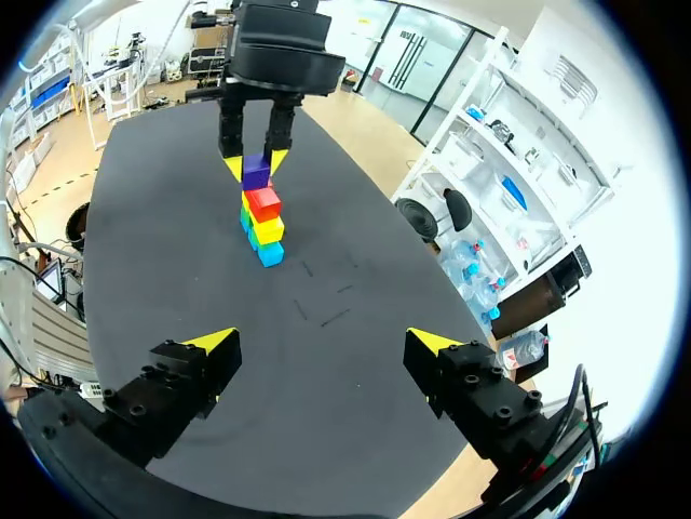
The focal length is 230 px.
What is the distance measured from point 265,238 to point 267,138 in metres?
0.131

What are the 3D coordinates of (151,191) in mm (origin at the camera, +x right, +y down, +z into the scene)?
(-350, -118, 335)

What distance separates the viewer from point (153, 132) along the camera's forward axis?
0.422m

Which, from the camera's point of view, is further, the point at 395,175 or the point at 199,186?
the point at 395,175

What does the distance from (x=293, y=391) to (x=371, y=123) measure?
10.762 feet

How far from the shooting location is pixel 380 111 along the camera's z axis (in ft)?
10.779

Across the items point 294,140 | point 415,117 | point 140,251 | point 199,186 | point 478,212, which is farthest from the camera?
point 415,117

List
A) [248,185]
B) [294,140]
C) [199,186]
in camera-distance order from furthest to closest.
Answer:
[294,140], [199,186], [248,185]

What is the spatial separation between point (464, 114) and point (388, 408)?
1.541 m

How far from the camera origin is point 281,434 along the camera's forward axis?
0.713ft

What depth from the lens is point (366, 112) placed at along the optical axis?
3.018m

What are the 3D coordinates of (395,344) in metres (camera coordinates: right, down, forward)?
(0.108, 0.153, 0.345)

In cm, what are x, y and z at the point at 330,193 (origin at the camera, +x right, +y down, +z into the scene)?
(0.1, -13.0, 49.3)

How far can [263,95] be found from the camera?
156 mm

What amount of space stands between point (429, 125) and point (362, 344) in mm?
3596

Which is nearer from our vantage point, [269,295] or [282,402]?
[282,402]

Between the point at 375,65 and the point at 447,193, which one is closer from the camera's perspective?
the point at 447,193

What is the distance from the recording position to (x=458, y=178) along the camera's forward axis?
4.295 ft

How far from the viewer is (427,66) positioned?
233.4 centimetres

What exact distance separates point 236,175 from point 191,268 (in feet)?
0.573

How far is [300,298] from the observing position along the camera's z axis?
1.103 feet

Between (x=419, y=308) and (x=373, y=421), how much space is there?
0.225 m

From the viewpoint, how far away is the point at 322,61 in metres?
0.099
